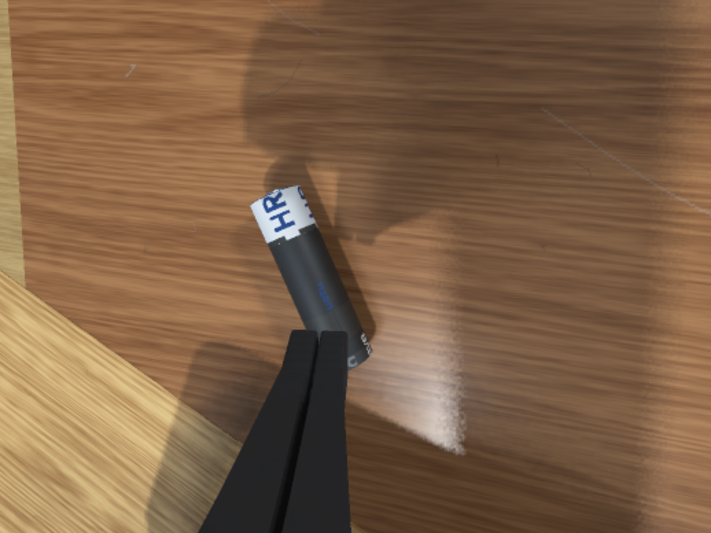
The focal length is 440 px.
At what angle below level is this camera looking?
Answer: 69 degrees
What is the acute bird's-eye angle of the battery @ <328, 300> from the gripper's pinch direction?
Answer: 64 degrees
